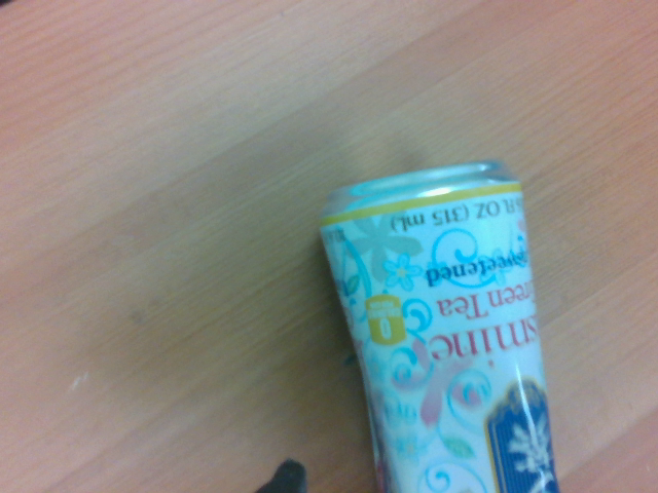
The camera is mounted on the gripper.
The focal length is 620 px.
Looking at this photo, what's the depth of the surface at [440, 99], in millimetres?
180
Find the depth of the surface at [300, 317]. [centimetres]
17.0
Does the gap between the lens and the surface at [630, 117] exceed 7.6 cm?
yes
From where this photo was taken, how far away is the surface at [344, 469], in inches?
6.7
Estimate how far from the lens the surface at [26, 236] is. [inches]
6.2
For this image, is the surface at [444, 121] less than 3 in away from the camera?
no
